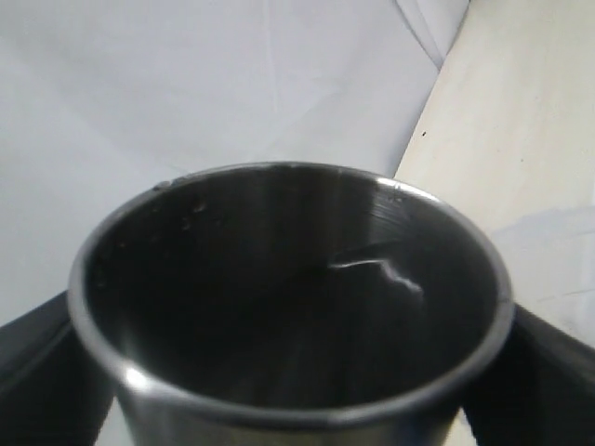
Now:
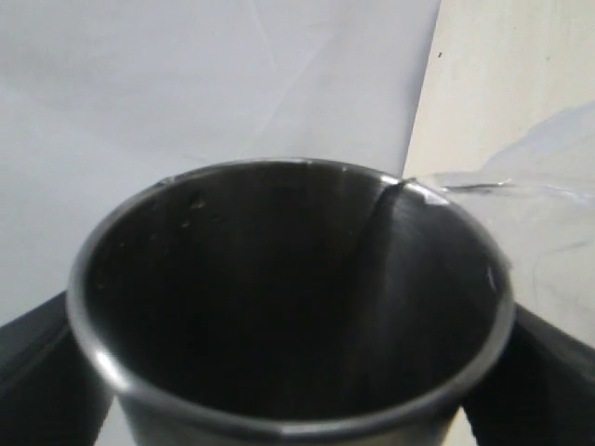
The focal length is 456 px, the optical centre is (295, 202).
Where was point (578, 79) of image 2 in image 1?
[546, 184]
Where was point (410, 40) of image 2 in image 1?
[400, 113]
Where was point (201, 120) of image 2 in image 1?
[196, 137]
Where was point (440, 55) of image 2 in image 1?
[424, 134]
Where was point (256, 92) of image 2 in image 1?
[254, 124]
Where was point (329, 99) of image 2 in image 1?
[318, 148]
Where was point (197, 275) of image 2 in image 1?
[216, 279]
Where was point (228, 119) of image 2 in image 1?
[222, 142]
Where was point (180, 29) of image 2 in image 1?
[198, 49]
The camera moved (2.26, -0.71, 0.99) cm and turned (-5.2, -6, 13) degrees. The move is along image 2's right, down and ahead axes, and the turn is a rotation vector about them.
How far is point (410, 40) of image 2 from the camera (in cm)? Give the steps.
Same point in image 1: (400, 113)
Lens distortion: small
With the camera's turn undone = (400, 113) rotated by (5.2, 6, -13) degrees = (426, 38)
Disparity in x = 426 − 410 = 16 px
Pixels from centre = 426 − 295 = 131 px
Depth = (focal length × move right − pixels from centre × move ahead) / disparity = (456 × 2.26 − 131 × 0.99) / 16 = (1030.56 − 129.69) / 16 = 900.87 / 16 = 56.3 cm
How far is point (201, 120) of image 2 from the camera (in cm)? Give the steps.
Same point in image 1: (196, 137)
Lens distortion: small
With the camera's turn undone = (196, 137) rotated by (5.2, 6, -13) degrees = (227, 115)
Disparity in x = 227 − 201 = 26 px
Pixels from centre = 227 − 295 = -68 px
Depth = (focal length × move right − pixels from centre × move ahead) / disparity = (456 × 2.26 − (-68) × 0.99) / 26 = (1030.56 − (-67.32)) / 26 = 1097.88 / 26 = 42.2 cm
